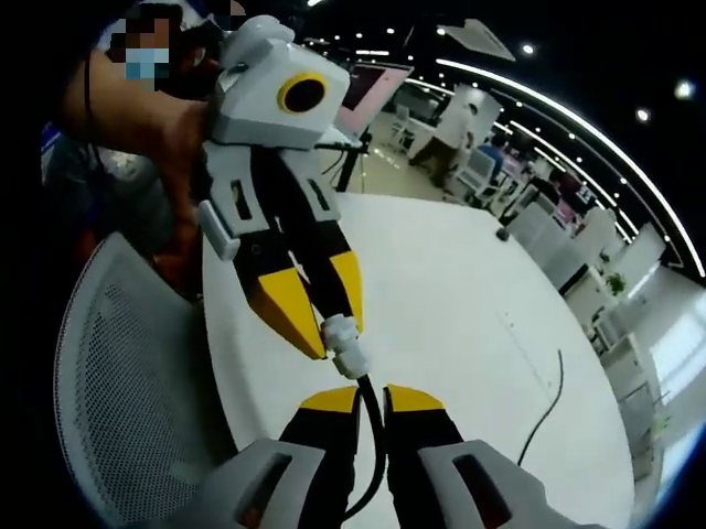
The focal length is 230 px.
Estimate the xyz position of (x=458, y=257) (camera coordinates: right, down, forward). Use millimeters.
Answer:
(263, -44, 605)

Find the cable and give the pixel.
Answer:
(376, 434)

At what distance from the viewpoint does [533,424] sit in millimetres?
305

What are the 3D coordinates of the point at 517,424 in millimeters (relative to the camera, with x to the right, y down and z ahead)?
(295, 289, 300)

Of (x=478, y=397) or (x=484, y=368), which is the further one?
(x=484, y=368)

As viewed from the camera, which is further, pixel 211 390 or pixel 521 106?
pixel 521 106

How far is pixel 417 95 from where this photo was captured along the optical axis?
433.2 centimetres

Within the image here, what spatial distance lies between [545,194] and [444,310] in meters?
2.489

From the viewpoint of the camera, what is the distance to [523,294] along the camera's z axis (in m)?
0.620

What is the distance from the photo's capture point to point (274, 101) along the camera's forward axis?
93 mm

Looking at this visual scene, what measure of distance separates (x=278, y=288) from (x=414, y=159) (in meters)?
3.939

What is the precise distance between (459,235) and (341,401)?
28.52 inches

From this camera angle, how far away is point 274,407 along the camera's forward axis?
228 mm

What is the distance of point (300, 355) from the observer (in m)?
0.286

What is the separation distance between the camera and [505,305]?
1.758 ft

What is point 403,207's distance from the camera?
68.4cm

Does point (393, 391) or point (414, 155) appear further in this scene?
point (414, 155)

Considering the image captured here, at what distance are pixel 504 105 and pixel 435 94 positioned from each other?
5.732ft
